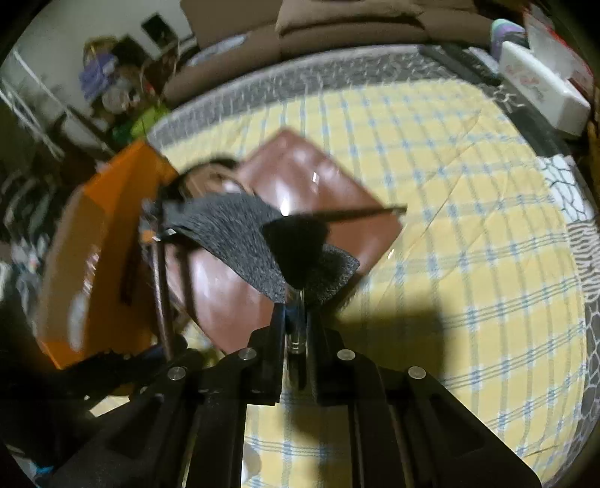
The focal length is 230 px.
Which is more close to camera, pixel 245,240 or pixel 356,145?
Answer:
pixel 245,240
Between pixel 416,230 and pixel 410,95, what's closest to the camera?
Answer:
pixel 416,230
What's the camera's distance to pixel 336,357?
Answer:
7.1 centimeters
How far is pixel 125,286 from where the picture was taken?
Answer:
18.9 centimeters
Please determine how far apart pixel 416,230 and pixel 245,240 are.
Answer:
13.5 centimeters
What distance separates pixel 336,357 from pixel 268,183?
Answer:
14.6 centimeters
